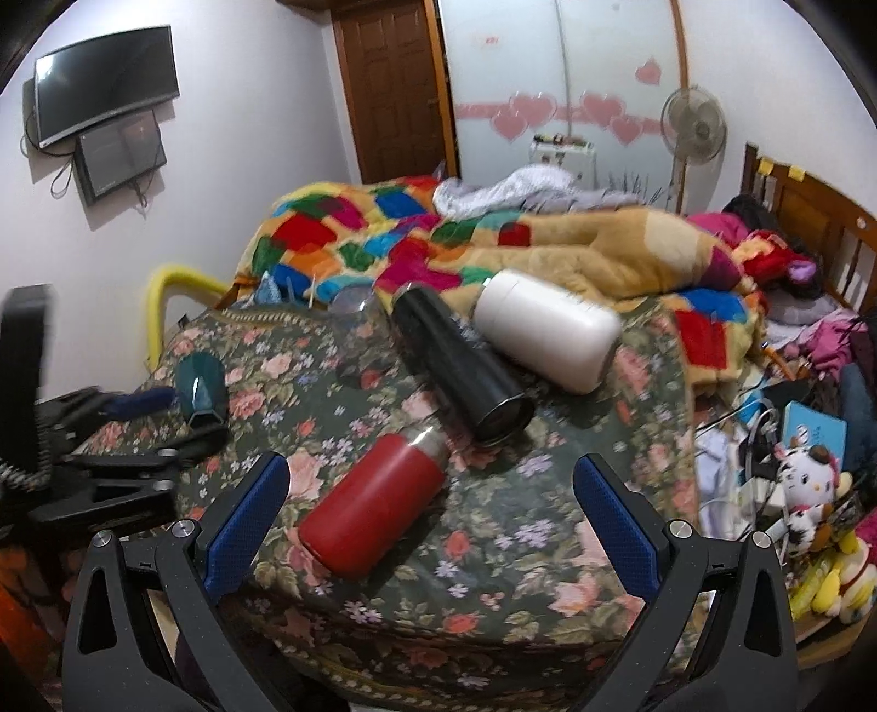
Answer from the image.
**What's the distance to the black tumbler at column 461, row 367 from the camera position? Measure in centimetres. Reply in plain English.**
The range from the camera to the black tumbler at column 461, row 367 is 27.7 centimetres.

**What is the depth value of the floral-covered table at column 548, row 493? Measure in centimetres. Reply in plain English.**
Looking through the camera, the floral-covered table at column 548, row 493 is about 24.4 centimetres away.

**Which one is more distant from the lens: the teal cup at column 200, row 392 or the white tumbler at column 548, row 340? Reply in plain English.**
Of the pair the teal cup at column 200, row 392 and the white tumbler at column 548, row 340, the one farther out is the teal cup.

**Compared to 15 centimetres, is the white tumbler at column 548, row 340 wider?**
no

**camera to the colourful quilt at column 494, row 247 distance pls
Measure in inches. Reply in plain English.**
The colourful quilt at column 494, row 247 appears at a camera distance of 29.6 inches.

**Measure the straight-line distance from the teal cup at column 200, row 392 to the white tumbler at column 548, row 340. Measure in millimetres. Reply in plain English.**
The teal cup at column 200, row 392 and the white tumbler at column 548, row 340 sit about 367 millimetres from each other.

